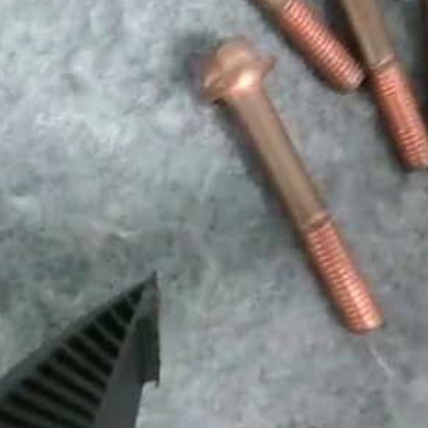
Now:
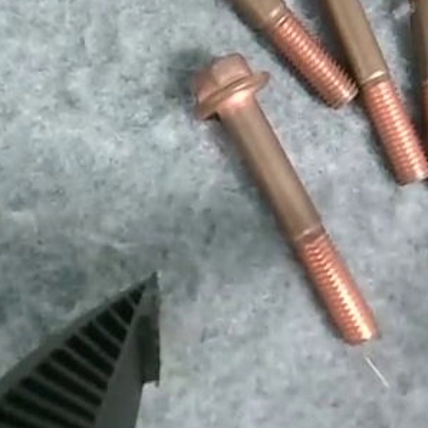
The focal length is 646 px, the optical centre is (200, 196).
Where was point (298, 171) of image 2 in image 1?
[303, 158]
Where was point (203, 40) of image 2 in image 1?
[209, 23]
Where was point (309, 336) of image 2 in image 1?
[313, 324]
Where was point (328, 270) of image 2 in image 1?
[332, 259]
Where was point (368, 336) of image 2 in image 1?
[372, 326]
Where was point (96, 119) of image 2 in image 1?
[101, 103]
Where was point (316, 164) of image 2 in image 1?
[322, 150]
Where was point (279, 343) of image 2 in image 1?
[283, 332]
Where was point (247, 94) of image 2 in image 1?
[253, 78]
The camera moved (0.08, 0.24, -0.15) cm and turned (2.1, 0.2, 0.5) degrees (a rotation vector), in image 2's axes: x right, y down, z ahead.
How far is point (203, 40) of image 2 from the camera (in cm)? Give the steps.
In image 1: (209, 23)
Lens distortion: small
With the camera's turn undone = (209, 23) rotated by (-2.1, -0.2, -0.5) degrees = (205, 48)
Parallax in y = 48 − 40 = 8 px, too small to triangulate
Depth by eye ≈ 17.0 cm
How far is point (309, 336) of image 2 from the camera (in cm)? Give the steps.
In image 1: (313, 324)
Lens distortion: small
With the camera's turn undone = (313, 324) rotated by (-2.1, -0.2, -0.5) degrees = (313, 348)
Parallax in y = 348 − 336 = 12 px
Pixels from centre = 348 − 196 = 152 px
Depth = (focal length × move down − pixels from centre × move ahead) ÷ parallax = (646 × 0.24 − 152 × (-0.15)) ÷ 12 = (155.04 − (-22.8)) ÷ 12 = 177.84 ÷ 12 = 14.8 cm
